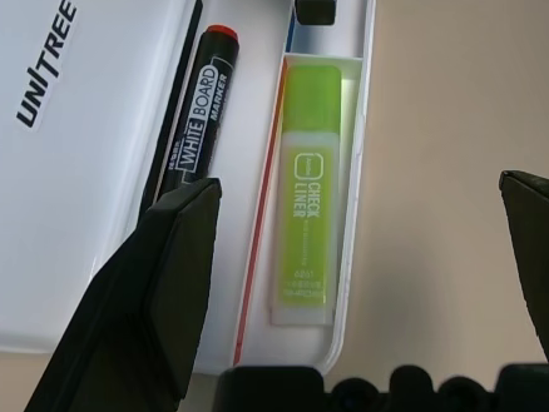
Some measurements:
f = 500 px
To grasp the light green highlighter, what opening width is needed? (in mm)
Answer:
23 millimeters
